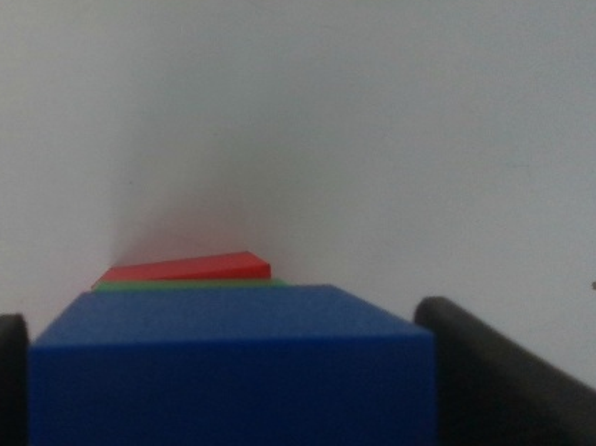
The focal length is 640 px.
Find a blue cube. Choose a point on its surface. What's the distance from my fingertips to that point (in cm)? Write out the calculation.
Where the fingertips would meet: pixel (230, 357), depth ~ 11.9 cm
Blue cube: pixel (255, 366), depth ~ 10.0 cm
Forward = object depth - fingertip depth = 10.0 - 11.9 = -1.9 cm
Right of the fingertips ~ 0.3 cm
Down from the fingertips ~ -0.4 cm
Straight-line distance = sqrt(forward**2 + right**2 + down**2) = sqrt((-1.9)**2 + 0.3**2 + (-0.4)**2) = 2.0 cm
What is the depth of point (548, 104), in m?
0.249
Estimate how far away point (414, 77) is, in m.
0.244
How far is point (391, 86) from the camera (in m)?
0.244
